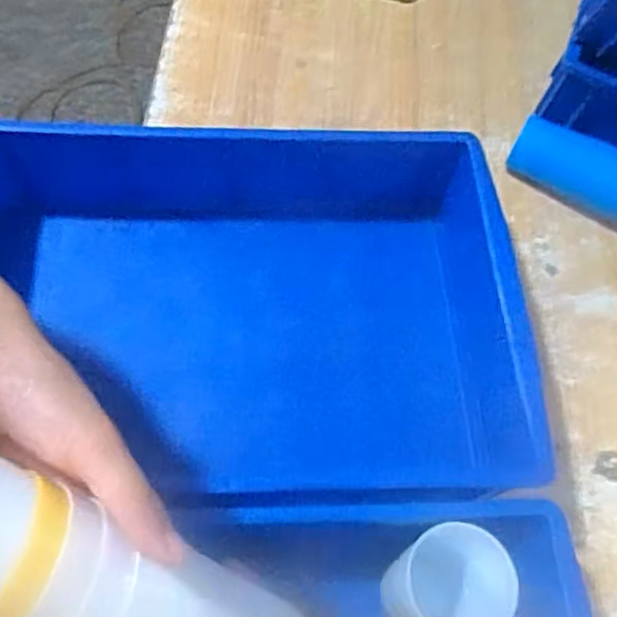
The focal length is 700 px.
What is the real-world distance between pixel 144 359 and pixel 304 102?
0.30 m

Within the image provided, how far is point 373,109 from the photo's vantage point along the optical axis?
688mm

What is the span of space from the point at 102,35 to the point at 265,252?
123.0 cm

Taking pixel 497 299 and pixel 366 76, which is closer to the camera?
pixel 497 299

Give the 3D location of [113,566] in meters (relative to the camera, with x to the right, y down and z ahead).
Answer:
(-0.076, 0.099, 0.275)

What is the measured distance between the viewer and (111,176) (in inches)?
21.40

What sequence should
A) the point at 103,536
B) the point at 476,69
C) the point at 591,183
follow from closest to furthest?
the point at 103,536 → the point at 591,183 → the point at 476,69

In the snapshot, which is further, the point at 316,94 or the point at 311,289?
the point at 316,94

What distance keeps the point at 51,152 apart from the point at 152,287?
13.0 centimetres

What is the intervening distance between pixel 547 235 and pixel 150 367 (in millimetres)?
372

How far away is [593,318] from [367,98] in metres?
0.30

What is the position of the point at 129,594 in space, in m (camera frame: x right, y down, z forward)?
(-0.070, 0.111, 0.277)

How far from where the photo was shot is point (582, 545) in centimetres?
53.7

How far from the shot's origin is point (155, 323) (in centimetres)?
56.0

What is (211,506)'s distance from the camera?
1.373 ft

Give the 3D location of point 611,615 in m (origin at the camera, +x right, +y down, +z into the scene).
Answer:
(0.215, 0.217, 0.519)

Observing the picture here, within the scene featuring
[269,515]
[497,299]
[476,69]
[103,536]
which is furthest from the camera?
[476,69]

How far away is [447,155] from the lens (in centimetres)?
55.8

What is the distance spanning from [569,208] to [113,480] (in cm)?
53.3

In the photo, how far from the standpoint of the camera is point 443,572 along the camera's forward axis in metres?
0.51

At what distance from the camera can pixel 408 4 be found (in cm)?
74.2

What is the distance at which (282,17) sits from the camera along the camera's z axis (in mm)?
711

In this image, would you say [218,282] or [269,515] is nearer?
[269,515]
